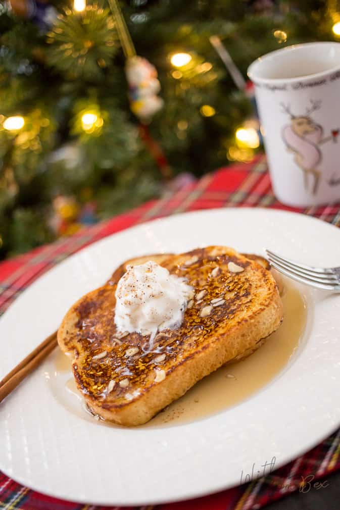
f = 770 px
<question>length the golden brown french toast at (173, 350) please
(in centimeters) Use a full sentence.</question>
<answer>Measured end to end, the golden brown french toast at (173, 350) is approximately 11.4 cm.</answer>
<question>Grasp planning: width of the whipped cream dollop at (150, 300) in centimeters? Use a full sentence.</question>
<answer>To grasp the whipped cream dollop at (150, 300), the gripper must open about 3.8 cm.</answer>
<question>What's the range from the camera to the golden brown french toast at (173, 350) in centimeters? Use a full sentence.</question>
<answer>The camera is separated from the golden brown french toast at (173, 350) by 39.1 cm.</answer>
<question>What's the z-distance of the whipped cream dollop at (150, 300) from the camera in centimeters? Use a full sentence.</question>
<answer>From the viewpoint of this photo, the whipped cream dollop at (150, 300) is 40.4 cm away.</answer>
